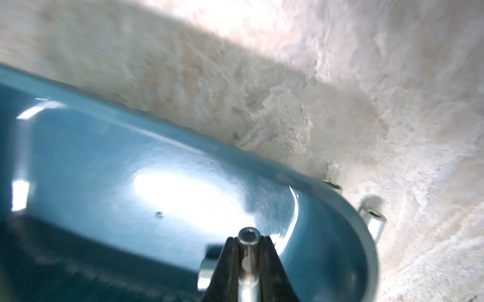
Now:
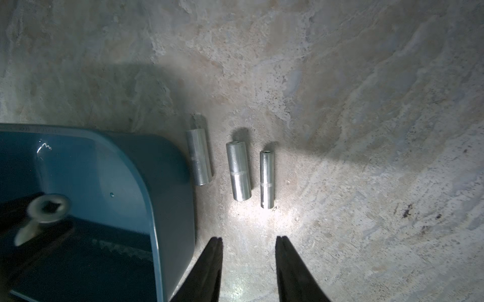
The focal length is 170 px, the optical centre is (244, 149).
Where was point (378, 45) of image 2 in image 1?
out of view
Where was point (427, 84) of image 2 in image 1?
out of view
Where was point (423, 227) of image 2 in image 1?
out of view
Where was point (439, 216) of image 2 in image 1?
out of view
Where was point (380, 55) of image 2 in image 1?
out of view
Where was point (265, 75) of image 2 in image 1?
[425, 157]
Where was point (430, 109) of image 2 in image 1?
out of view
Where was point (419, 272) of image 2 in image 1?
out of view
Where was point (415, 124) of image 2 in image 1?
out of view
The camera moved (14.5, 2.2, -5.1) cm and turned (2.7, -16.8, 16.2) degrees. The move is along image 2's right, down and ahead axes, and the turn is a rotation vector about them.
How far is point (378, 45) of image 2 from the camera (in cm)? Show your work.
In image 1: out of view, so can't triangulate
Depth: about 11.4 cm
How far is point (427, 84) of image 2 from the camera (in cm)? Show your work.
In image 1: out of view, so can't triangulate
Depth: about 11.2 cm
